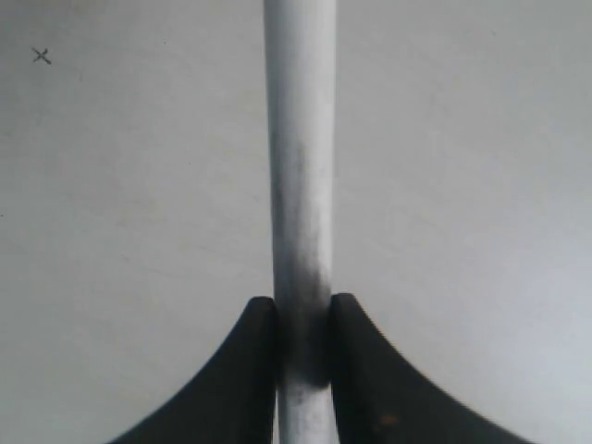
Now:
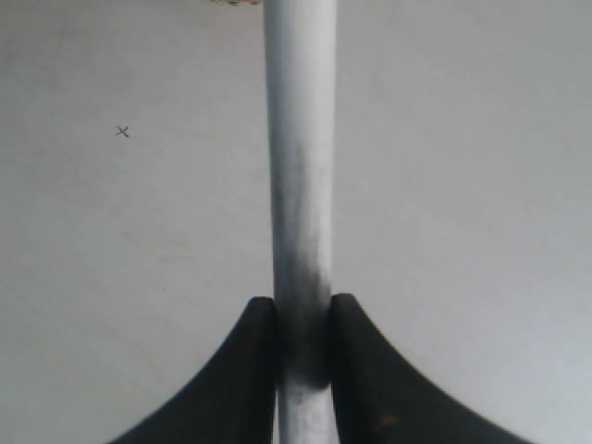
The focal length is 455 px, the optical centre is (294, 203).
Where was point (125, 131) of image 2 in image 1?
[45, 56]
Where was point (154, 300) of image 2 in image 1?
[115, 270]
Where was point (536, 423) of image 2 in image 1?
[583, 381]
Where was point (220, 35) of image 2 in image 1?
out of view
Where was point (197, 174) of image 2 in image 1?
[148, 109]
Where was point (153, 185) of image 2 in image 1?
[92, 127]
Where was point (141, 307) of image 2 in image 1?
[102, 280]
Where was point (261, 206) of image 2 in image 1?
[237, 146]
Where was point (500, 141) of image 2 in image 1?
[554, 36]
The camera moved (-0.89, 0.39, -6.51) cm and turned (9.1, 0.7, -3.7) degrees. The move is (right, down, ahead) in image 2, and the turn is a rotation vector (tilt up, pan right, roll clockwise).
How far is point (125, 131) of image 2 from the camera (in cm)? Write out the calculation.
Same point in image 1: (45, 56)
Lens distortion: small
With the camera's turn undone = (45, 56) rotated by (-9.1, -0.7, 3.7) degrees = (55, 117)
Disparity in x = 55 - 125 = -70 px
Pixels from centre = 55 - 294 = -239 px
Depth = (focal length * move right - pixels from centre * move ahead) / disparity = (455 * (-0.89) - (-239) * (-6.51)) / (-70) = (-404.95 - 1555.89) / (-70) = -1960.84 / (-70) = 28.0 cm
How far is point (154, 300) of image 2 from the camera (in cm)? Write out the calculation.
Same point in image 1: (115, 270)
Lens distortion: small
With the camera's turn undone = (115, 270) rotated by (-9.1, -0.7, 3.7) degrees = (96, 334)
Disparity in x = 96 - 154 = -58 px
Pixels from centre = 96 - 294 = -198 px
Depth = (focal length * move right - pixels from centre * move ahead) / disparity = (455 * (-0.89) - (-198) * (-6.51)) / (-58) = (-404.95 - 1288.98) / (-58) = -1693.93 / (-58) = 29.2 cm
